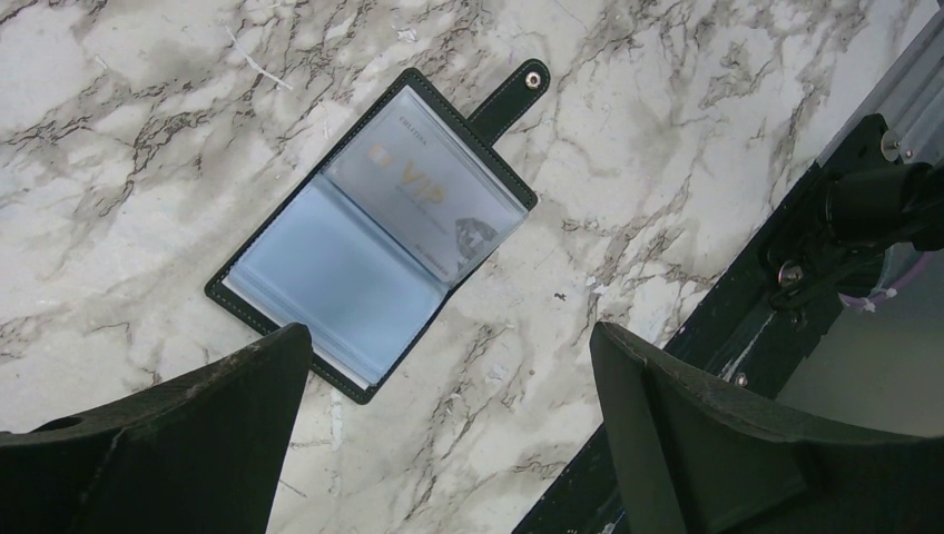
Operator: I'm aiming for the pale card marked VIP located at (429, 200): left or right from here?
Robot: left
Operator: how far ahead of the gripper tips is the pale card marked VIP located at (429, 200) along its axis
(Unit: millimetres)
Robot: 114 mm
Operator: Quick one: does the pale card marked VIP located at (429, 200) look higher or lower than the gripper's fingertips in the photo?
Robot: higher
